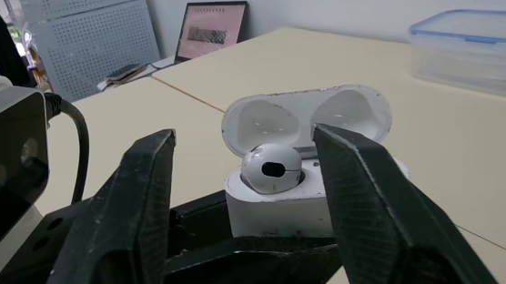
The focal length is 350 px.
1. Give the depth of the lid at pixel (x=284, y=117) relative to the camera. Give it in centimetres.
11.1
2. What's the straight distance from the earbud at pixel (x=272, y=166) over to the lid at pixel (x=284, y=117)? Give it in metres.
0.017
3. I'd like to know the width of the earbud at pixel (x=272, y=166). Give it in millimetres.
17
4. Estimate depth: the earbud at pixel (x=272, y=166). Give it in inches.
4.0
